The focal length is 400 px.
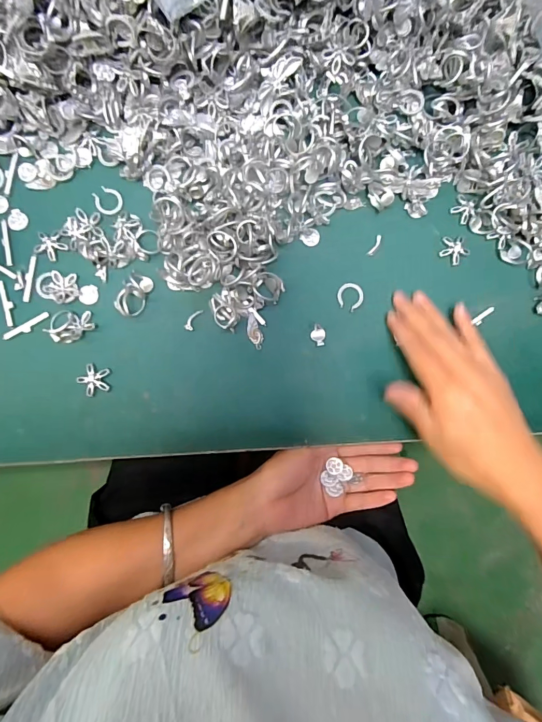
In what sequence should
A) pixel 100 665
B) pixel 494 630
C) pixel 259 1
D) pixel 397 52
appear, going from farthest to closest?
pixel 494 630 → pixel 397 52 → pixel 259 1 → pixel 100 665

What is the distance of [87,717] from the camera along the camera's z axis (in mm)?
166

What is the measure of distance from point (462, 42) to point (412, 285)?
0.626ft

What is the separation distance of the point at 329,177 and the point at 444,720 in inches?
13.73

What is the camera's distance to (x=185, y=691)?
0.173 meters

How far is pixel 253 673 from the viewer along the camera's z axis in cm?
18.2

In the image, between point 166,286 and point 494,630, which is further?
point 494,630

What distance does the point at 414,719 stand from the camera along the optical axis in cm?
17.4

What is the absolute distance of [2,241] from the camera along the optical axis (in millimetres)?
321

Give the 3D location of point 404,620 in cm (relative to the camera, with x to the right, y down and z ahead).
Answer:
(7.1, 13.8, 21.5)

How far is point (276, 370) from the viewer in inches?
13.07

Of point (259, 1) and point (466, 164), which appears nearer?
point (259, 1)

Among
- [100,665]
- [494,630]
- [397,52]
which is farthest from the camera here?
[494,630]

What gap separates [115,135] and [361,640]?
1.264ft

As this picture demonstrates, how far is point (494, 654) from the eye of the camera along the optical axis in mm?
1039

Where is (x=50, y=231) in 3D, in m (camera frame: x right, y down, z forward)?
(-0.176, -0.103, 0.323)

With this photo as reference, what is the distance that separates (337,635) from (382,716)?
0.113 ft

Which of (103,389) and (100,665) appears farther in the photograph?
(103,389)

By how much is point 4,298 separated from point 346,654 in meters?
0.334

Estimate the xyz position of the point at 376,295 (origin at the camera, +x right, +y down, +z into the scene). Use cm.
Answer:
(8.8, -5.4, 33.5)

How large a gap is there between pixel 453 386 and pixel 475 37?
273 mm

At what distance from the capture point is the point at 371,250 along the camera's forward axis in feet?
1.113

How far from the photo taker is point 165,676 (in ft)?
0.580
